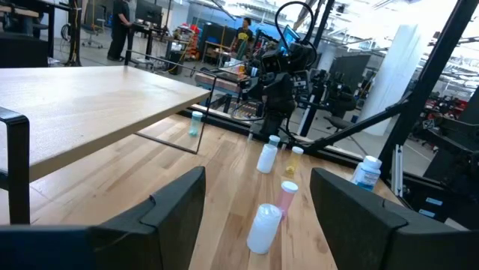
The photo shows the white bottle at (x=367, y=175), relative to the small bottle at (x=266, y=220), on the right.
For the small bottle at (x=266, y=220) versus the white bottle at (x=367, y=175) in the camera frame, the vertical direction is down.
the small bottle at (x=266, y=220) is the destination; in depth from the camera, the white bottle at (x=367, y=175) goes closer
